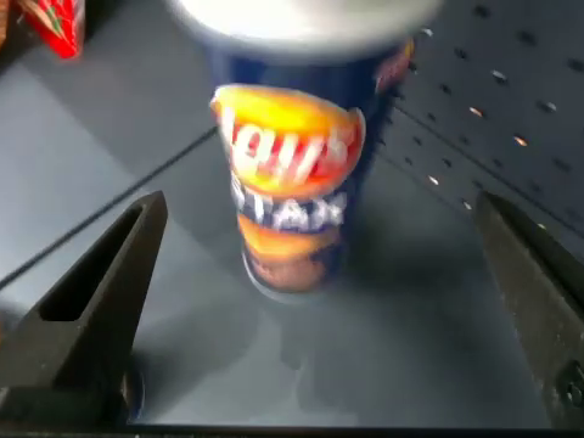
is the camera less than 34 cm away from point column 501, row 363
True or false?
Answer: true
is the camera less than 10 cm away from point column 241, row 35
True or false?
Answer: true
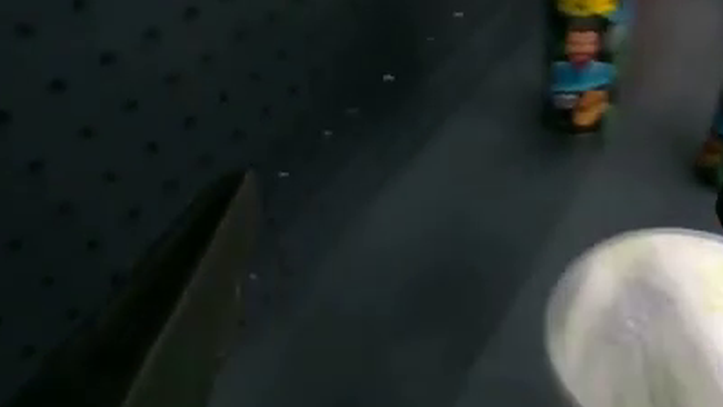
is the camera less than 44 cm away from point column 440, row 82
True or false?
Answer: false
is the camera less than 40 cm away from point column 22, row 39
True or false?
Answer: true
